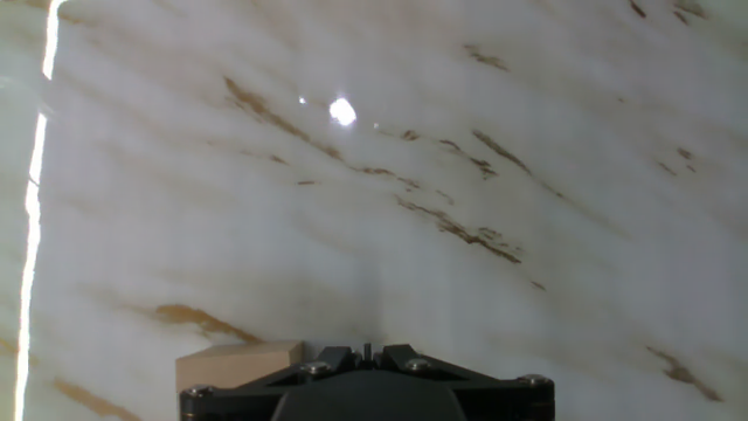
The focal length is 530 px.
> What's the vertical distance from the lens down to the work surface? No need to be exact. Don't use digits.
Thirty-three centimetres.
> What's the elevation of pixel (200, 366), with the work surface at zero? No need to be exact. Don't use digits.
Six centimetres.
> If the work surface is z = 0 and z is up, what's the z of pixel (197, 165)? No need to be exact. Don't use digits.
Zero centimetres.
